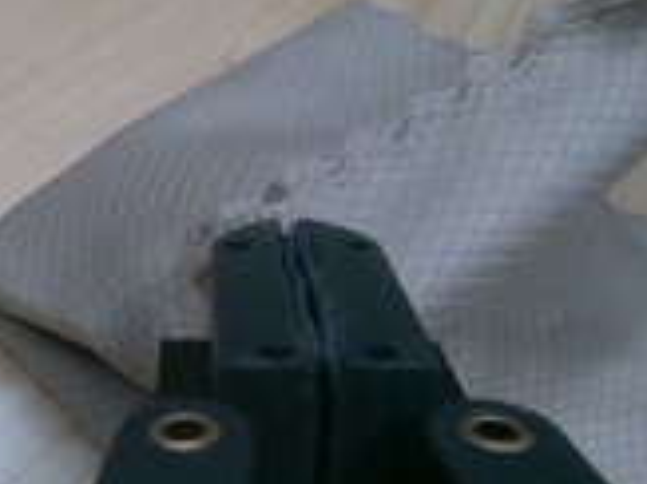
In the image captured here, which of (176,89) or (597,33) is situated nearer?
(597,33)

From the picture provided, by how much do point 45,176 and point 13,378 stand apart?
0.158 ft

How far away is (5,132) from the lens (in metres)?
0.184

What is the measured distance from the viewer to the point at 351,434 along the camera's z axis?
7.8cm

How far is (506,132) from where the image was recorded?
0.399ft

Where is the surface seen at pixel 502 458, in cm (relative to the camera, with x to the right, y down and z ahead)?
(1.4, 1.7, 6.9)

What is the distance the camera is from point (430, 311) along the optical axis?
0.380 ft

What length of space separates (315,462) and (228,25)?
6.34 inches

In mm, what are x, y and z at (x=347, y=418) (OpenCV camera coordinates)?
(2, 16, 78)

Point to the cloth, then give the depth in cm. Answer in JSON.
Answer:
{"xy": [196, 168], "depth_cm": 12.7}

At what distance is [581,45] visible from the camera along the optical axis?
0.424ft

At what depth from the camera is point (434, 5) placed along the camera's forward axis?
240 mm

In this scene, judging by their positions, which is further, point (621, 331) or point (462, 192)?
point (621, 331)

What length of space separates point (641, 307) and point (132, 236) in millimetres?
120

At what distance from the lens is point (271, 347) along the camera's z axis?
0.080 metres

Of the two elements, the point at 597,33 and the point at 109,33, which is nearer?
the point at 597,33

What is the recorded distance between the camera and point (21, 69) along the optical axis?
19.6cm

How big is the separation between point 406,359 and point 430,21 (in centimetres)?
17.2
